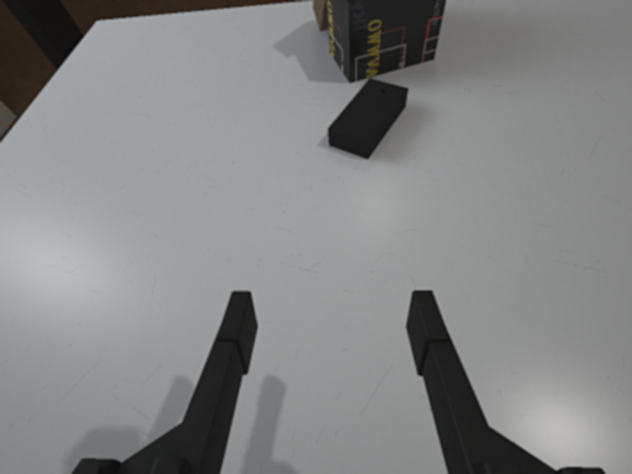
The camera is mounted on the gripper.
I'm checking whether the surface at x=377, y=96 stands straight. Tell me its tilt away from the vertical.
~89°.
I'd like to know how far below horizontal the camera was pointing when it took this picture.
~57°.
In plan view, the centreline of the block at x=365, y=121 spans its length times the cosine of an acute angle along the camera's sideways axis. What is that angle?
~58°.
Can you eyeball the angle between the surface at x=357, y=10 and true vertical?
~0°.
